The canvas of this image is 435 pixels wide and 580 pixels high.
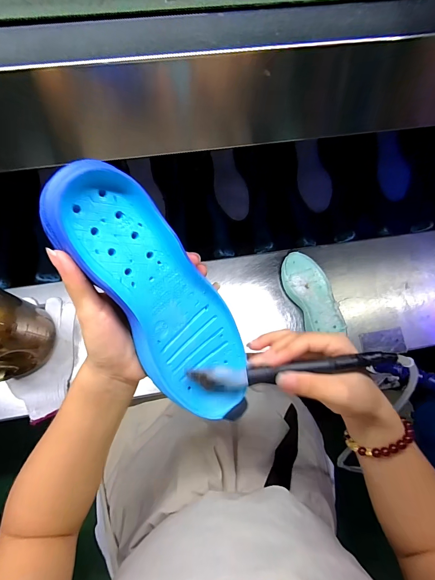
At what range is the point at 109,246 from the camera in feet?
0.773

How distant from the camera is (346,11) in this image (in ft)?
0.820

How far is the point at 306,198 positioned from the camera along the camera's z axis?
0.721 meters

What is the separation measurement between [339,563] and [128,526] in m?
0.295

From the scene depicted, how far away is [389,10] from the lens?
249 millimetres

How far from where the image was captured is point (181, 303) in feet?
0.890

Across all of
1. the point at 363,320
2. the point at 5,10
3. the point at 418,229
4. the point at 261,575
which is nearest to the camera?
the point at 261,575

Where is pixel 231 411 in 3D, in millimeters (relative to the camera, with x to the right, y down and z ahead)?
(13, 113, 283)

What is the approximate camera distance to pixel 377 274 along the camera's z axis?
0.628 metres

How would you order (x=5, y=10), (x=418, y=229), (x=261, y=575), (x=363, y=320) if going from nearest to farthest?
1. (x=261, y=575)
2. (x=5, y=10)
3. (x=363, y=320)
4. (x=418, y=229)

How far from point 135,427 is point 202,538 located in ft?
1.103

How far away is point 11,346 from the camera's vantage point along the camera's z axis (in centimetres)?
48.0

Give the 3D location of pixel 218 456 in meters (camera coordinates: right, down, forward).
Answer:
(0.001, 0.218, 0.401)

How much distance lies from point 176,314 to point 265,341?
87mm

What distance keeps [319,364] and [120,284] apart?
17.7 centimetres

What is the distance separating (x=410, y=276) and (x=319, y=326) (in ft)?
0.792

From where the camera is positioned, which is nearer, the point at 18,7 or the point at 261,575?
the point at 261,575

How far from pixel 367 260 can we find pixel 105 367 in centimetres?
56.9

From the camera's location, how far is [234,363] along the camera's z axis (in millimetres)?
293

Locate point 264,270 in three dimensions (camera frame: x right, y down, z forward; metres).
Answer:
(0.095, -0.040, 0.613)

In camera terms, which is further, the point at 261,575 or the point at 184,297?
the point at 184,297

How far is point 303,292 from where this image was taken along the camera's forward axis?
0.583 meters

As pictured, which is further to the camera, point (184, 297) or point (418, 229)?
point (418, 229)
